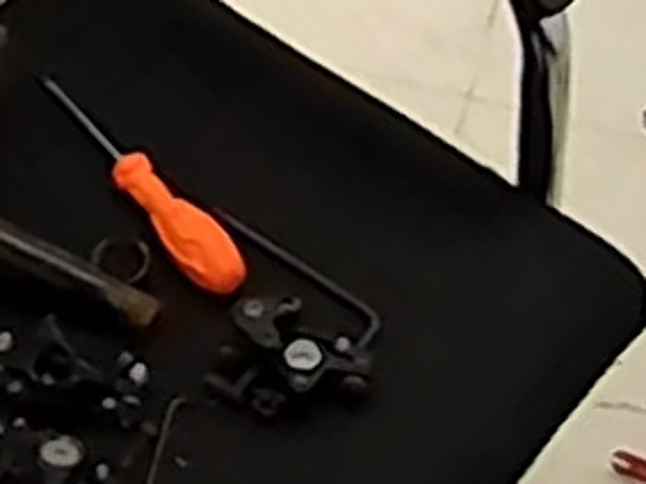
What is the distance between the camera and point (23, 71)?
859 millimetres

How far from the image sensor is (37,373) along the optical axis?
0.725 meters

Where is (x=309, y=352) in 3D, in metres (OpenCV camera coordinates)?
(-0.007, 0.058, 0.729)

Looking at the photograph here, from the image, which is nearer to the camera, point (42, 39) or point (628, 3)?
point (42, 39)

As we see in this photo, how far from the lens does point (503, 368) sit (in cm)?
75.3

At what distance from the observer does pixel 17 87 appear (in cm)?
85.0

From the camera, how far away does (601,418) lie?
1.242m

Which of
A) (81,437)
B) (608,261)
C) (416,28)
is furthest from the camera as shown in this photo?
(416,28)

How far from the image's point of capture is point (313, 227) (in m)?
0.794

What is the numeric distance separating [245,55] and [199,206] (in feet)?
0.410

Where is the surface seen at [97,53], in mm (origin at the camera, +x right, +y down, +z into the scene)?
(-139, -115, 854)

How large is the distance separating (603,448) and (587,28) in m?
0.463

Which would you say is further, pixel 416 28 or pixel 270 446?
pixel 416 28

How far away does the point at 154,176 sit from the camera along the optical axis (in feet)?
2.620

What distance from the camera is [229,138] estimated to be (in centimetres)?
82.1

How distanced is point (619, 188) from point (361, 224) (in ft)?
2.108

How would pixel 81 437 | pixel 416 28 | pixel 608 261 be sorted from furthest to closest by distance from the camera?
pixel 416 28 → pixel 608 261 → pixel 81 437

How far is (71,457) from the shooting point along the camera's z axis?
0.690m

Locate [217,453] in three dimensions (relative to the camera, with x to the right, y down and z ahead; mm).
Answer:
(-54, 109, 720)

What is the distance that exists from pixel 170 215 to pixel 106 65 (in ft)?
0.420

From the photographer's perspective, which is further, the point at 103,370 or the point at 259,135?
the point at 259,135

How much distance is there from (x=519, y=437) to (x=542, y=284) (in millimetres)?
93

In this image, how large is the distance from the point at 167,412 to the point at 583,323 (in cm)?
23.3
